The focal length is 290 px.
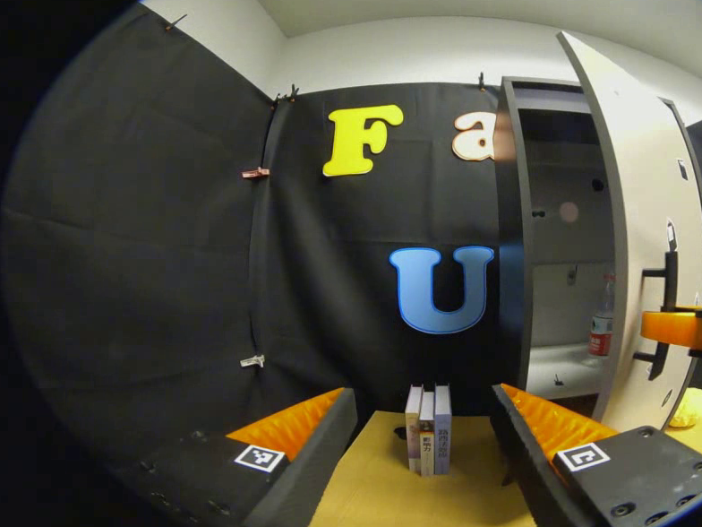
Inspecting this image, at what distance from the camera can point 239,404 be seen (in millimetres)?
806

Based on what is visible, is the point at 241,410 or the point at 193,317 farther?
the point at 241,410

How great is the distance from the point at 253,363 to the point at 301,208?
0.623m

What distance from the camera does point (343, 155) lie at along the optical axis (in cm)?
93.7

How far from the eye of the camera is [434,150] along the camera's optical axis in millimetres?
855

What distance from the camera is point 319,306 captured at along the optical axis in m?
0.959

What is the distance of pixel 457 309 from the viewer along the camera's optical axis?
2.714 feet

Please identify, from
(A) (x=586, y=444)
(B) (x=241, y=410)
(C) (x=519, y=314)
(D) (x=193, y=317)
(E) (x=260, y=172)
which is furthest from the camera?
(E) (x=260, y=172)

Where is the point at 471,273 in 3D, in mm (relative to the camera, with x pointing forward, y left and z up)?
(809, -361, -37)

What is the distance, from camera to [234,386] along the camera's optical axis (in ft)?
2.650

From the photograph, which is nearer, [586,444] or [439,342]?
[586,444]

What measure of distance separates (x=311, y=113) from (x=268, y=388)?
1.178 metres

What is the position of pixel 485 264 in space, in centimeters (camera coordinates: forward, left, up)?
(79.4, -40.4, -0.6)

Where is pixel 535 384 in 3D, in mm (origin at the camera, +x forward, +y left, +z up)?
(412, -328, -269)

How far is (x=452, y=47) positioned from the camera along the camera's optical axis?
83.9 centimetres

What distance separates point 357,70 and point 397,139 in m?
0.465

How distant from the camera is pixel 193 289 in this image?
2.399 feet

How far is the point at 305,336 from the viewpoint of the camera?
97.8 centimetres

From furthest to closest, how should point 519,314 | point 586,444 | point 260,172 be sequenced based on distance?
point 260,172
point 519,314
point 586,444

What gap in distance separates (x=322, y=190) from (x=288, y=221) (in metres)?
0.167

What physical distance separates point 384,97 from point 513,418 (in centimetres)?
113.2

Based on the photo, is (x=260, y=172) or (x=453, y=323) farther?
(x=260, y=172)

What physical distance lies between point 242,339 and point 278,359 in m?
0.181
